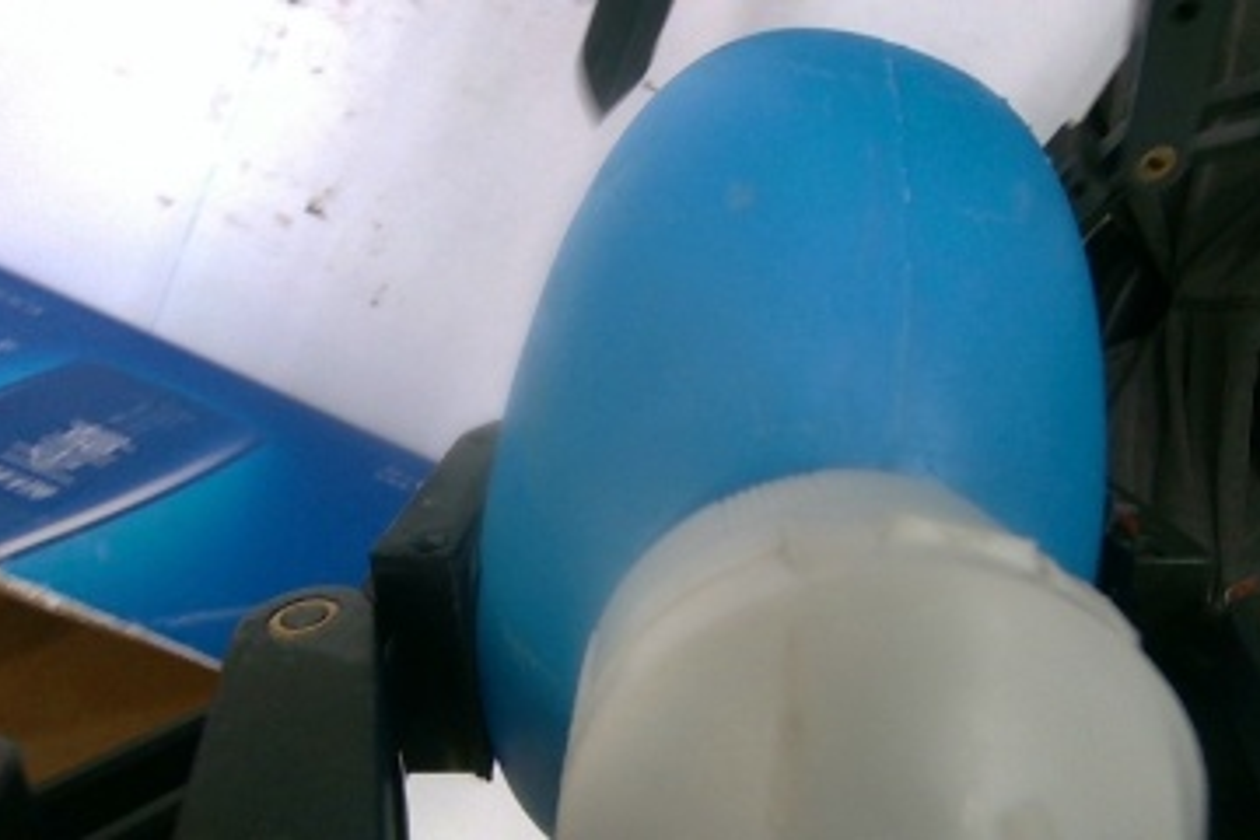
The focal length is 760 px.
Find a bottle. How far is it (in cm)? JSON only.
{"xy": [813, 323], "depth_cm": 7.8}
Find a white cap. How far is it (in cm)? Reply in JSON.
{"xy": [859, 677], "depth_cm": 5.5}
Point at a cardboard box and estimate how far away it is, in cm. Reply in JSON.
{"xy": [155, 498], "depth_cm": 22.3}
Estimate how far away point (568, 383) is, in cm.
8.6
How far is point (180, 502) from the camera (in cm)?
22.7
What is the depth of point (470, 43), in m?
0.294
